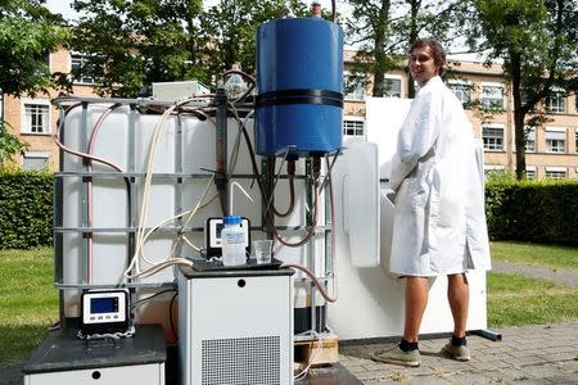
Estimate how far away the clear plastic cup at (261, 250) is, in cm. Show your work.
Endpoints: (262, 239), (262, 264)
True size ≈ 11.5 cm
Size in the image = 264 - 239 = 25 px
Focal length ≈ 550 px
Depth = focal length × true size / size in the image = 550 × 11.5 / 25 = 253.0 cm
